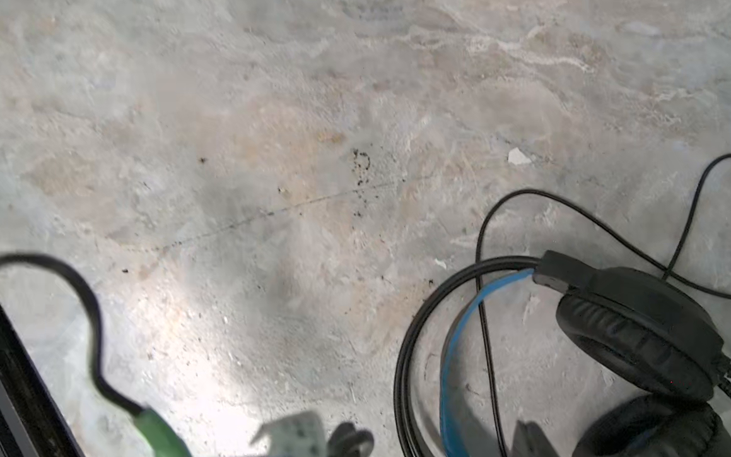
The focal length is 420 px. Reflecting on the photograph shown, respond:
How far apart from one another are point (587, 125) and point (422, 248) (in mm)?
186

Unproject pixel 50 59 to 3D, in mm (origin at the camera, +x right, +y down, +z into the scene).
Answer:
(-277, -144, 428)

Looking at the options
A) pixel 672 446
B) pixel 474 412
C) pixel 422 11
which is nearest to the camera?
pixel 672 446

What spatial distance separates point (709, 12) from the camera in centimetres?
36.5

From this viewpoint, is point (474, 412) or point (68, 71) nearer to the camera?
point (474, 412)

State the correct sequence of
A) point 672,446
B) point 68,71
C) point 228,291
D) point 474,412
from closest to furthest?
point 672,446 < point 474,412 < point 228,291 < point 68,71

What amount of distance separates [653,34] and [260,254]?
41.4cm

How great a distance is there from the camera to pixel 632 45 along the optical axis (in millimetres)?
368

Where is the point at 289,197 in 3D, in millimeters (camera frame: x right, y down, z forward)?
(-60, -26, 379)

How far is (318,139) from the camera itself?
0.39 m

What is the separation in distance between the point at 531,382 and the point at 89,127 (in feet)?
1.40

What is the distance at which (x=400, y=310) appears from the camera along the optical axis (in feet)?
1.15

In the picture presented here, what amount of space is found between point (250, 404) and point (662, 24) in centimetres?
49.0

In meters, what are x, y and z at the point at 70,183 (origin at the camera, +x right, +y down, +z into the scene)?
(-0.242, -0.038, 0.404)

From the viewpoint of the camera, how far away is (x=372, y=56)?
1.295 ft

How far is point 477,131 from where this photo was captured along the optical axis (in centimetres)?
37.0

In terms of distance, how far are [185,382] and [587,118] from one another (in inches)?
15.54

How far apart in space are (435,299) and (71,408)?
0.28 meters

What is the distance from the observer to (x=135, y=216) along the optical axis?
0.39m

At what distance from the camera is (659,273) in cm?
32.9

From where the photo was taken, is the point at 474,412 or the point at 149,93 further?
the point at 149,93

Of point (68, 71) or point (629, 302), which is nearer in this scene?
point (629, 302)

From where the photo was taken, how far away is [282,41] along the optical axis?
40.7 centimetres
